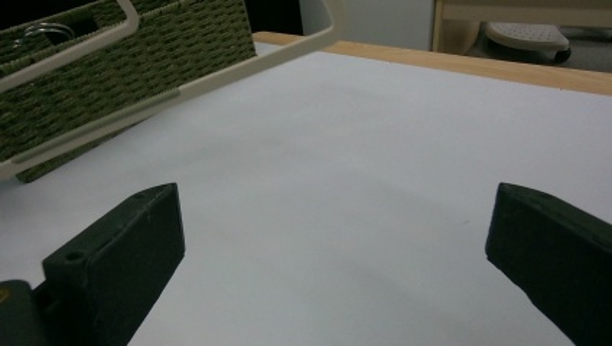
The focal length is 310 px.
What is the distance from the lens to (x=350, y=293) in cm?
20.1

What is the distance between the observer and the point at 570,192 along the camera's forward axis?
22.8cm

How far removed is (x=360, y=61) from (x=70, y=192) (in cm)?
40.3

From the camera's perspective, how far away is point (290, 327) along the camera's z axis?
0.19 m

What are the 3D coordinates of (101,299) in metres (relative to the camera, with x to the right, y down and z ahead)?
(-0.038, 0.024, 0.059)

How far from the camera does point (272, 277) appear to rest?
0.722ft

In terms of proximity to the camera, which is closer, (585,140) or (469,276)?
(469,276)

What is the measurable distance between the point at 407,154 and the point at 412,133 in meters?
0.03

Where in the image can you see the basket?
[145, 92]

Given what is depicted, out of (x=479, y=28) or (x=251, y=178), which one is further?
(x=479, y=28)

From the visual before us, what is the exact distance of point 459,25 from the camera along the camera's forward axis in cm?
150.8

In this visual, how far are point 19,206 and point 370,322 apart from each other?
14.91 inches

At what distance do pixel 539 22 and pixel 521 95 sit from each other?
1126 mm

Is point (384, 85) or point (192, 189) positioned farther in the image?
point (384, 85)

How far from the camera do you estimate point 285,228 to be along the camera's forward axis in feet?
0.82

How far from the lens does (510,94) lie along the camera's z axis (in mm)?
333

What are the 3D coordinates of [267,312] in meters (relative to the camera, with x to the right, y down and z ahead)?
(-0.024, 0.090, 0.202)

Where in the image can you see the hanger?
(225,77)

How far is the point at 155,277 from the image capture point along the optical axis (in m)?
0.08
